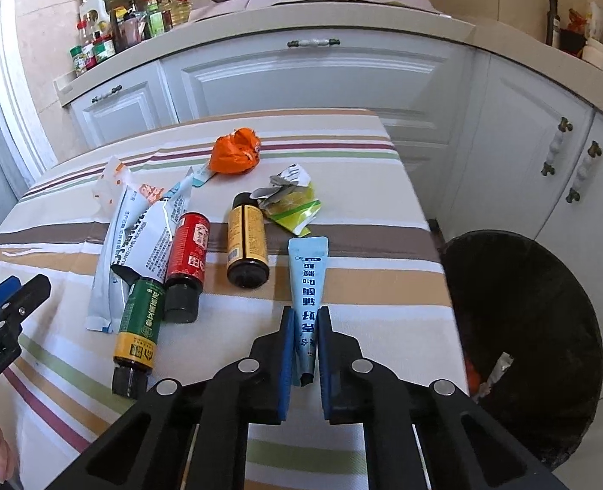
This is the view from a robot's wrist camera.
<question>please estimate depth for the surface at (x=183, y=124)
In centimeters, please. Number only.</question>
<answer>36.4</answer>
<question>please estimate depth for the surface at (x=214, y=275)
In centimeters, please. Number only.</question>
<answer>15.9</answer>
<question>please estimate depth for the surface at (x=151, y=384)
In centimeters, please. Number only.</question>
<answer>11.1</answer>
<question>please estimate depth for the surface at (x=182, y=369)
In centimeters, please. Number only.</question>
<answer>11.8</answer>
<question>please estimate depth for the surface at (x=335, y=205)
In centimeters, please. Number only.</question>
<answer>19.3</answer>
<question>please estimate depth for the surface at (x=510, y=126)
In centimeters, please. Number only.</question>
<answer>39.5</answer>
